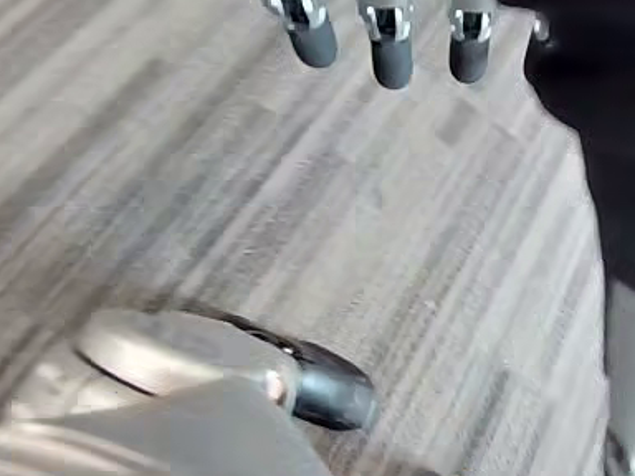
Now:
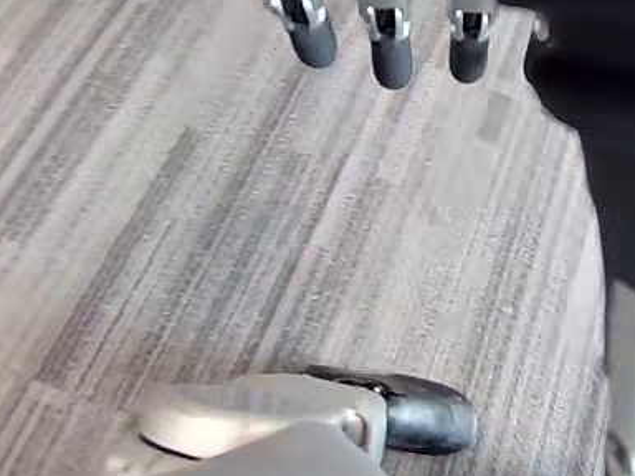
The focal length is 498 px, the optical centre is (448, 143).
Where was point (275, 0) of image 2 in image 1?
on the gripper
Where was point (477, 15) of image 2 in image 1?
on the gripper
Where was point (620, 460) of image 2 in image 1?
on the gripper
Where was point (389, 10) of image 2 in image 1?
on the gripper
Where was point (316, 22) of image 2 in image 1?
on the gripper
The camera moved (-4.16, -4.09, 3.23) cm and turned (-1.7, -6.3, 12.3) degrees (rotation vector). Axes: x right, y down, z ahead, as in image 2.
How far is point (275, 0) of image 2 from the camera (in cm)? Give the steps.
Same point in image 1: it moves with the camera, so can't triangulate
Estimated depth ≈ 14.8 cm
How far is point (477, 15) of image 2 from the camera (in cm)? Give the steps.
Same point in image 1: it moves with the camera, so can't triangulate
Estimated depth ≈ 15.8 cm
